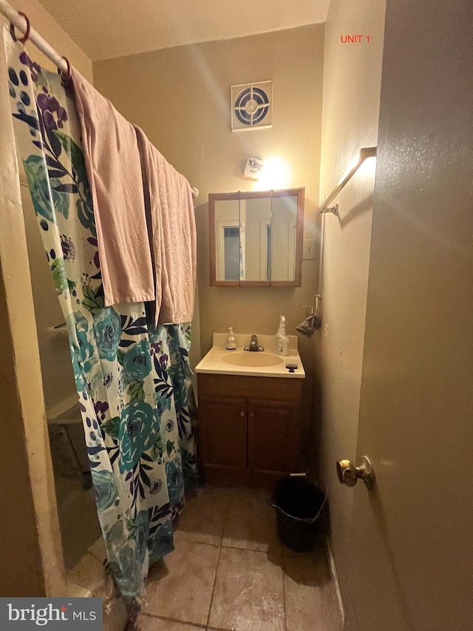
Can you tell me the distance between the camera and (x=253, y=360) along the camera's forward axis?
1.84 metres

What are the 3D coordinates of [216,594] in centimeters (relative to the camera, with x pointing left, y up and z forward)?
(9, -120, 115)

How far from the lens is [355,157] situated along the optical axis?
37.7 inches

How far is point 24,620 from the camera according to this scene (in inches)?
27.0

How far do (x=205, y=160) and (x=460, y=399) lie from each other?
6.35 ft

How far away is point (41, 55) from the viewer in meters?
1.33

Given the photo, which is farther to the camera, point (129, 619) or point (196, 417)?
point (196, 417)

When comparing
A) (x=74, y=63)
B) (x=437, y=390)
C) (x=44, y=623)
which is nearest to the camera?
(x=437, y=390)

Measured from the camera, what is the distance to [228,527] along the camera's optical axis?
4.76 ft

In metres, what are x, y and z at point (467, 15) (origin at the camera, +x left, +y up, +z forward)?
(-0.25, 0.33, 0.29)

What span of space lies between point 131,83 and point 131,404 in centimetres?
206

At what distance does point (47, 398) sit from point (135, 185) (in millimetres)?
935

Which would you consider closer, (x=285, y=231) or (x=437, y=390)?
(x=437, y=390)

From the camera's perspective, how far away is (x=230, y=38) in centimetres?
163

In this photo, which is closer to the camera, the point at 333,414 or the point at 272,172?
the point at 333,414

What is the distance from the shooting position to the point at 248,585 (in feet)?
3.86

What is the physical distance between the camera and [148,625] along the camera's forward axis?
41.6 inches

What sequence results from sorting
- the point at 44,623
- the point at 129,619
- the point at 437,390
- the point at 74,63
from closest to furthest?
the point at 437,390 → the point at 44,623 → the point at 129,619 → the point at 74,63

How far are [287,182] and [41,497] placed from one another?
191 cm

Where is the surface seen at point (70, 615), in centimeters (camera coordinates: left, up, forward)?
(47, -85, 75)

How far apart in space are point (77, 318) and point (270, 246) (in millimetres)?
1278

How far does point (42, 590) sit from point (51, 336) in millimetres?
885

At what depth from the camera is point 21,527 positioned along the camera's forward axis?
26.6 inches
